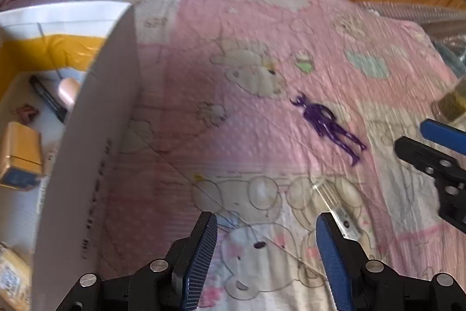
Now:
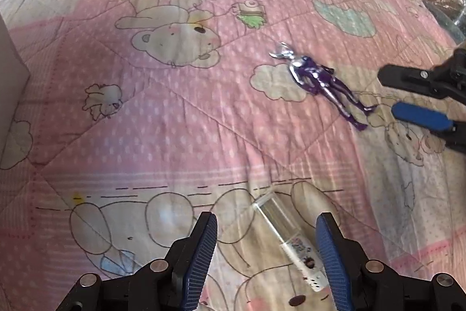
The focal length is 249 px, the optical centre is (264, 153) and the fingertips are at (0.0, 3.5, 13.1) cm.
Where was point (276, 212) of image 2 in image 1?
[326, 193]
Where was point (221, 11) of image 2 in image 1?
[283, 58]
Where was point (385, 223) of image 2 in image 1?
[392, 208]
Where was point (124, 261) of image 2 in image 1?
[232, 218]
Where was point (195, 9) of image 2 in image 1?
[265, 54]
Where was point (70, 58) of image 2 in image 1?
[178, 80]
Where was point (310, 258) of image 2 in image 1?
[346, 221]
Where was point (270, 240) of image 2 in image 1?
[322, 209]
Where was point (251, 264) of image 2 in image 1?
[311, 223]
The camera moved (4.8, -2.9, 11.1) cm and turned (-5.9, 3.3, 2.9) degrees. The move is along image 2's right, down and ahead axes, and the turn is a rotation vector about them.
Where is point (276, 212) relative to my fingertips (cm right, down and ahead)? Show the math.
Match in image 1: (326, 193)
Lens distortion: small
Without the rotation = (326, 193) rotated by (5.9, -3.3, -2.9) degrees = (312, 164)
Parallax in y = 164 - 212 = -48 px
Pixels from centre = 164 - 153 = 11 px
Depth = (focal length * move down - pixels from centre * move ahead) / parallax = (249 * (-2.9) - 11 * 11.1) / (-48) = (-722.1 - 122.1) / (-48) = -844.2 / (-48) = 17.6 cm
Right of the camera = (x - centre x) * depth / focal length = (276 - 264) * 17.6 / 249 = 0.8 cm
Down from the camera = (y - centre y) * depth / focal length = (212 - 153) * 17.6 / 249 = 4.2 cm
Offset = (right, down, depth) - fingertips = (0.8, 4.2, 17.6) - (0.0, 3.5, 13.1) = (0.8, 0.7, 4.5) cm
If I closed now, would that point be between the fingertips? no
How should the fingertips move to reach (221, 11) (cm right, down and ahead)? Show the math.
Match in image 1: (283, 58)
Lens distortion: too large to triangulate
Depth: about 24.0 cm
Right of the camera: about -4.8 cm
Down from the camera: about -15.7 cm
Offset = (right, down, depth) - fingertips = (-4.8, -15.7, 24.0) - (0.0, 3.5, 13.1) = (-4.8, -19.2, 10.9) cm
If I closed now, would that point be between the fingertips? no
